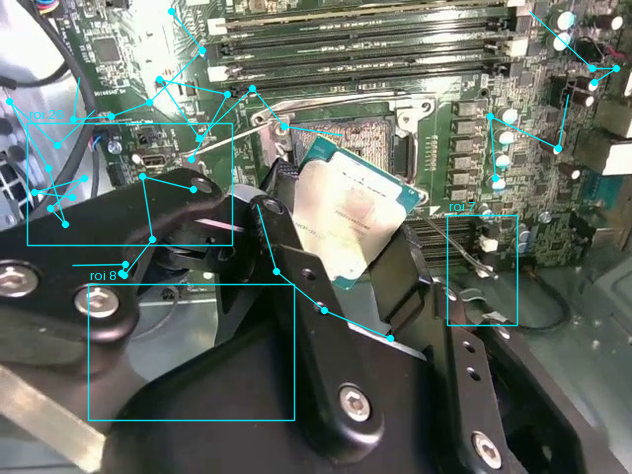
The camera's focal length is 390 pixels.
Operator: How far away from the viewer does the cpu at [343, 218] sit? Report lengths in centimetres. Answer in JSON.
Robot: {"value_cm": 14.9}
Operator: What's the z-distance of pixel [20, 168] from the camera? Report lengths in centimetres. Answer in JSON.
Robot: {"value_cm": 24.8}
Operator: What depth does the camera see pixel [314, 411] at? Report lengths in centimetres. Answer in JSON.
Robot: {"value_cm": 6.2}
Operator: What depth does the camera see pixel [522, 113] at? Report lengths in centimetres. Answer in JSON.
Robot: {"value_cm": 22.2}
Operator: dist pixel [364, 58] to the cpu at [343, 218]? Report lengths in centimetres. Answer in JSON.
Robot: {"value_cm": 10.5}
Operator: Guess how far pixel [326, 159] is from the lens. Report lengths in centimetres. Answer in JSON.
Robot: {"value_cm": 13.9}
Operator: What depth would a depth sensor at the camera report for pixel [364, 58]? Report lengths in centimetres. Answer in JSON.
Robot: {"value_cm": 20.6}
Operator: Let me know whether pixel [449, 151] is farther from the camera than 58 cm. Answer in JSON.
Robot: {"value": false}
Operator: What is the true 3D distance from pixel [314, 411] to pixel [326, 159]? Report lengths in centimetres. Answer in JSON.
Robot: {"value_cm": 9.5}
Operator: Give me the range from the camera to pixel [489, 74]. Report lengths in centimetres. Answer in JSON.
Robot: {"value_cm": 21.0}
